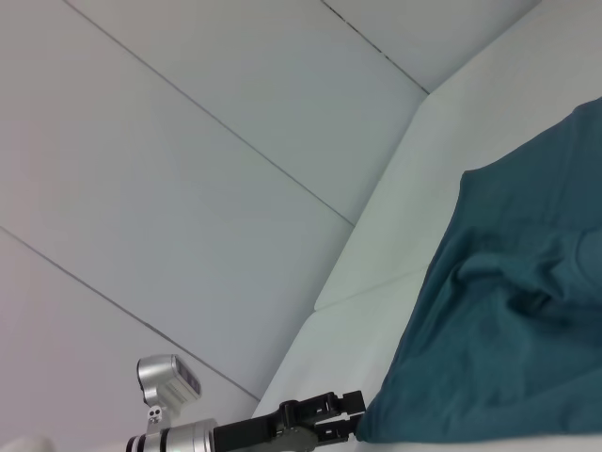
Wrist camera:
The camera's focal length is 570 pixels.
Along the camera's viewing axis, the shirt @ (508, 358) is 45.6 centimeters out.
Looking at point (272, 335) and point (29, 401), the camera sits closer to point (29, 401).
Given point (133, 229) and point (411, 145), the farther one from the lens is point (411, 145).
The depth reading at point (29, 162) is 93.4 centimeters.
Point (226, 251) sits 102.3 centimeters from the camera.
